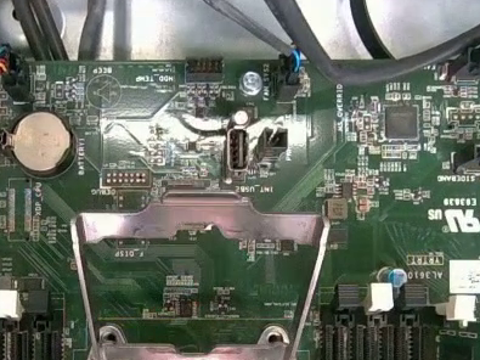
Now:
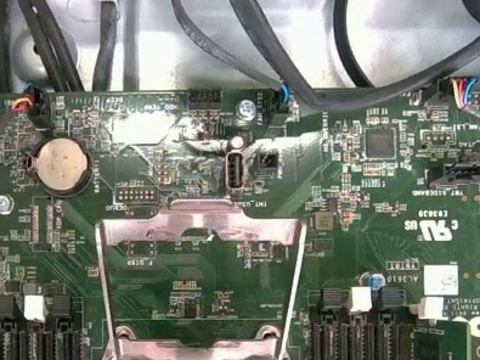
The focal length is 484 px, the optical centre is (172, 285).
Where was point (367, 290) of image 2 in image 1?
[388, 287]
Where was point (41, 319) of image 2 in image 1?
[15, 317]
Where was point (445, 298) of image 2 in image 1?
[476, 297]
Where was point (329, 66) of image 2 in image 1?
[343, 37]
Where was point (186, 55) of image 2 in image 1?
[184, 22]
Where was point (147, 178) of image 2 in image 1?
[139, 158]
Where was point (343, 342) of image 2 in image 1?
[358, 345]
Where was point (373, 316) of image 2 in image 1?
[394, 317]
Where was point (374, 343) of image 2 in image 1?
[394, 347]
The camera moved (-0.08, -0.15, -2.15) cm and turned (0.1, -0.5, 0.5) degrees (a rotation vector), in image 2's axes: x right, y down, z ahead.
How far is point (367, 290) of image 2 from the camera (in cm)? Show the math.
In image 1: (388, 287)
Lens distortion: small
With the camera's turn undone = (388, 287) rotated by (-0.1, 0.5, -0.5) degrees = (393, 286)
Disparity in x = 393 - 367 = 26 px
Pixels from centre = 393 - 172 = 221 px
Depth = (focal length * move right - pixels from centre * move ahead) / disparity = (484 * (-0.08) - 221 * (-2.15)) / 26 = (-38.72 - (-475.15)) / 26 = 436.43 / 26 = 16.8 cm
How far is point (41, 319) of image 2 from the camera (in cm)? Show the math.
In image 1: (15, 317)
Lens distortion: small
With the camera's turn undone = (15, 317) rotated by (-0.1, 0.5, -0.5) degrees = (20, 319)
Disparity in x = 20 - 41 = -21 px
Pixels from centre = 20 - 172 = -152 px
Depth = (focal length * move right - pixels from centre * move ahead) / disparity = (484 * (-0.08) - (-152) * (-2.15)) / (-21) = (-38.72 - 326.8) / (-21) = -365.52 / (-21) = 17.4 cm
